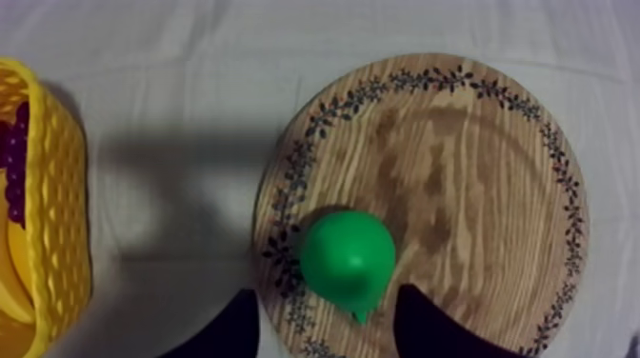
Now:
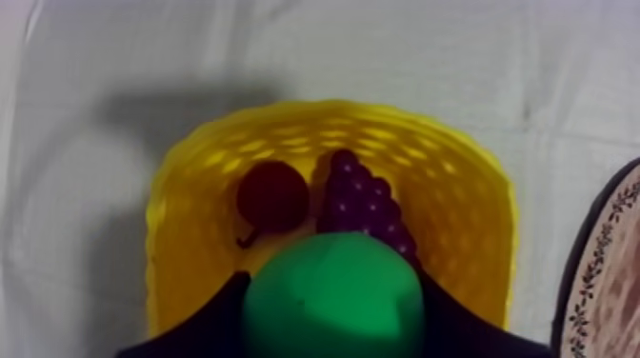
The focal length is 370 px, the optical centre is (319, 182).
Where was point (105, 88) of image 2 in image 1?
out of view
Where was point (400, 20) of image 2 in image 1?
[87, 17]
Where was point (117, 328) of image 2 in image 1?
out of view
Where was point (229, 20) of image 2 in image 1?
out of view
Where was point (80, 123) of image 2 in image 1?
out of view
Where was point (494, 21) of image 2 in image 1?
out of view
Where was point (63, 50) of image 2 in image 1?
out of view
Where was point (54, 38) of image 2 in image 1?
out of view
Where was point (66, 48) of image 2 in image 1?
out of view
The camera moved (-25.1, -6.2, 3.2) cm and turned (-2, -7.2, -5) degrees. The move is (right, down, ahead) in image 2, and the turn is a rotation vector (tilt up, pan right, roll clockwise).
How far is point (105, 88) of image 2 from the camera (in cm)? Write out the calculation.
Same point in image 1: out of view, so can't triangulate
Estimated depth ≈ 29.1 cm
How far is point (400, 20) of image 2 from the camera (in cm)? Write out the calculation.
Same point in image 1: (87, 17)
Lens distortion: too large to triangulate
Estimated depth ≈ 28.2 cm
